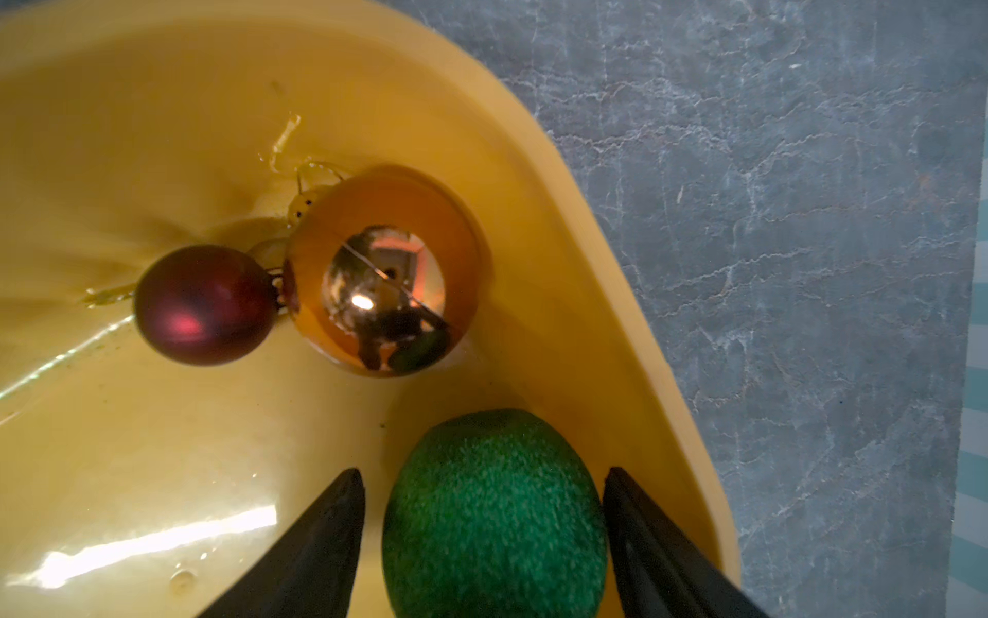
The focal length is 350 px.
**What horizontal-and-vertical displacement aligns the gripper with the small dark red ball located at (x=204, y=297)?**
left by 2.6 inches, up by 2.1 inches

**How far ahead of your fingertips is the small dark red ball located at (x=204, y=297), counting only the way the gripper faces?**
about 0.3 inches

